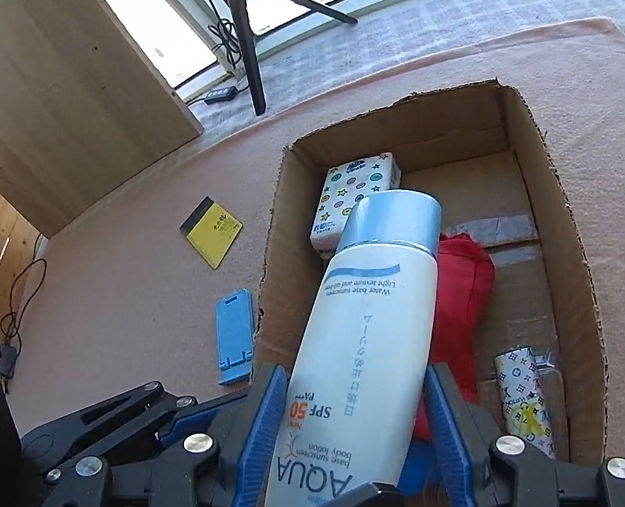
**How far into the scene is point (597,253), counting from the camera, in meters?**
approximately 0.185m

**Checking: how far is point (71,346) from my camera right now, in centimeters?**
approximately 46.4cm

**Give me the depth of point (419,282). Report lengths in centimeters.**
approximately 12.3cm

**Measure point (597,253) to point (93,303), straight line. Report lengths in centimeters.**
approximately 56.6cm

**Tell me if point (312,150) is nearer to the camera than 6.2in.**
no

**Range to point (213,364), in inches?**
approximately 11.9in

